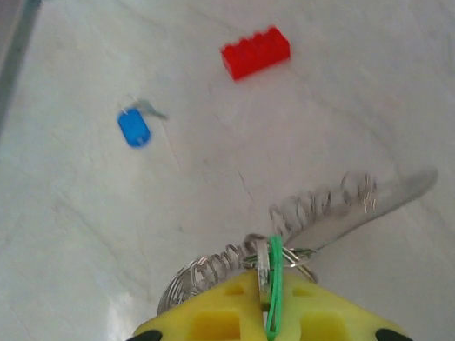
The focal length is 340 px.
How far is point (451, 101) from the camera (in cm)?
30.0
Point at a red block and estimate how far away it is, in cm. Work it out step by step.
Position in the image: (254, 53)
Edges: (224, 65), (286, 39)
Apparent size = sqrt((286 - 224)^2 + (65 - 39)^2) = 67 px
True size ≈ 6.6 cm
Distance = focal length * true size / apparent size = 340 * 6.6 / 67 = 33.5 cm
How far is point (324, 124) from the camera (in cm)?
30.1
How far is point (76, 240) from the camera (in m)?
0.266
